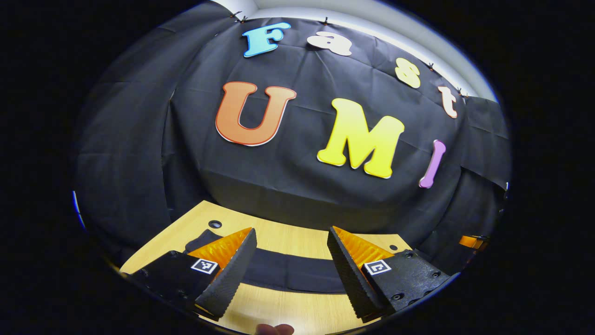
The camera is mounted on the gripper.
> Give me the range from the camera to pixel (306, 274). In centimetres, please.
Along the camera's viewing axis, pixel (306, 274) is 36.7 cm out.
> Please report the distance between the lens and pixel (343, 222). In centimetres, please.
Pixel (343, 222) is at a depth of 66.8 cm.
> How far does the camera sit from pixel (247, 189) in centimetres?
Looking through the camera, pixel (247, 189) is about 60.5 cm away.
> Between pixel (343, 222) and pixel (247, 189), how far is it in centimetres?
The estimated distance from pixel (343, 222) to pixel (247, 189) is 48.7 cm.
